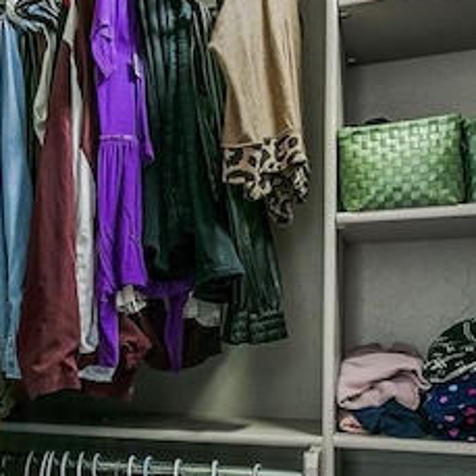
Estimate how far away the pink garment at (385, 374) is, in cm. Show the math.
Endpoints: (337, 380), (424, 379)
Physical span ≈ 16.8 cm
Apparent span = √((424 - 337)² + (380 - 379)²) = 87 px
Focal length ≈ 750 px
Distance = focal length × physical span / apparent span = 750 × 16.8 / 87 = 144.8 cm
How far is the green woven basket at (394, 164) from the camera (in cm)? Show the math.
Endpoints: (337, 163), (464, 163)
Physical span ≈ 23.3 cm
Apparent span = 464 - 337 = 127 px
Distance = focal length × physical span / apparent span = 750 × 23.3 / 127 = 137.6 cm
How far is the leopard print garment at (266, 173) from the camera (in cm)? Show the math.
Endpoints: (282, 136), (282, 223)
Physical span ≈ 15.5 cm
Apparent span = 223 - 136 = 87 px
Distance = focal length × physical span / apparent span = 750 × 15.5 / 87 = 133.6 cm
